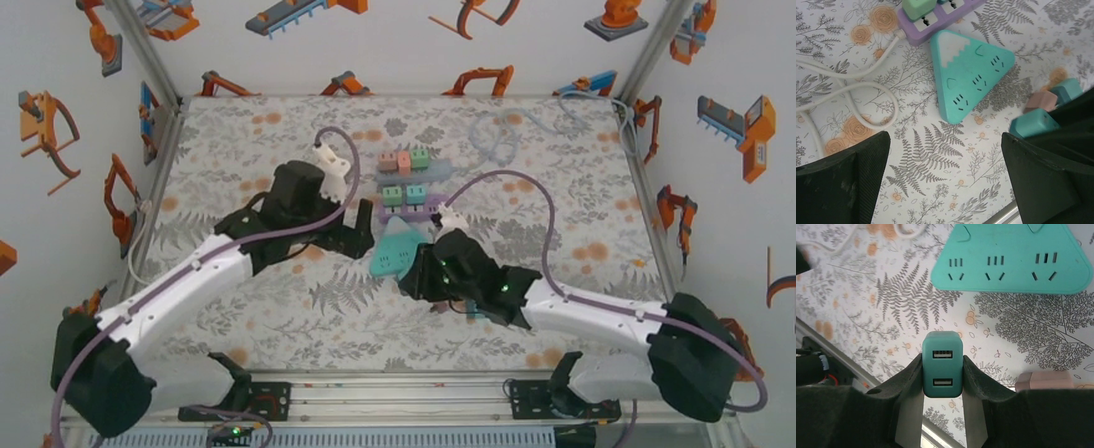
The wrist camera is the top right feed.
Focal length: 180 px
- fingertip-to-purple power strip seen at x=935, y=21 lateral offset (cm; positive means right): -1.5
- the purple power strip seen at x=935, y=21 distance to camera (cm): 26.4
